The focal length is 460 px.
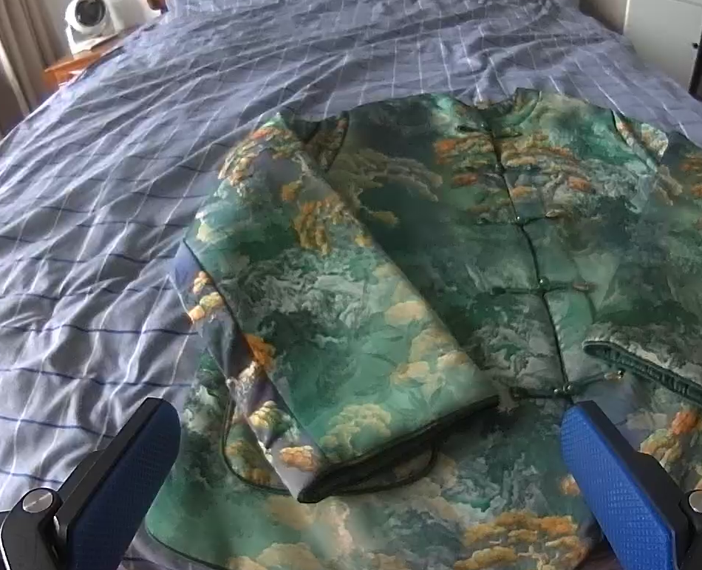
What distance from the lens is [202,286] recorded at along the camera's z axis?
320 mm

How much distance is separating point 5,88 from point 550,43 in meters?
2.294

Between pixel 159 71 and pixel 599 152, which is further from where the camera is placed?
pixel 159 71

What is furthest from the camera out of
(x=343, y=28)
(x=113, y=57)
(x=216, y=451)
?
(x=113, y=57)

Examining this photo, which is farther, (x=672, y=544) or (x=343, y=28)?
(x=343, y=28)

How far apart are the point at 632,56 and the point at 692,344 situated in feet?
3.064

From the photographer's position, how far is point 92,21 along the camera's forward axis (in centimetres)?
164.7

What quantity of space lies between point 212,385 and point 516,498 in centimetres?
21.4

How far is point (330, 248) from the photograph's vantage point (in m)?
0.366

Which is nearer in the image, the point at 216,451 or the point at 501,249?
the point at 216,451

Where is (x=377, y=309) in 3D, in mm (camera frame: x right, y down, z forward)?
(18, 17, 319)

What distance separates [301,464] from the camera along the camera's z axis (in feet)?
0.797

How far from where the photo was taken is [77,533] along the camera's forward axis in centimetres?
6.4

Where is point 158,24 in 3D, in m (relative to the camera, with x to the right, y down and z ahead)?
(-0.712, -0.944, 1.364)

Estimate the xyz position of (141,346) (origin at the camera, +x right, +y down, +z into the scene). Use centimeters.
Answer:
(-18.2, 5.4, 36.4)

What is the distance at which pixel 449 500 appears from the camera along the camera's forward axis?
0.243 metres

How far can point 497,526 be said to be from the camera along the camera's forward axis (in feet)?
0.746

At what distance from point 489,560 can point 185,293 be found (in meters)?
0.270

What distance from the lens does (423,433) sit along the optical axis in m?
0.251

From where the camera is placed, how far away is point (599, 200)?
423 mm

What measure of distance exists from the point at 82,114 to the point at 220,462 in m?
0.813

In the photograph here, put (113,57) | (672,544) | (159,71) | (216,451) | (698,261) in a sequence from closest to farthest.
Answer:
1. (672,544)
2. (216,451)
3. (698,261)
4. (159,71)
5. (113,57)

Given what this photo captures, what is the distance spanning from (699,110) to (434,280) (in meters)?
0.685
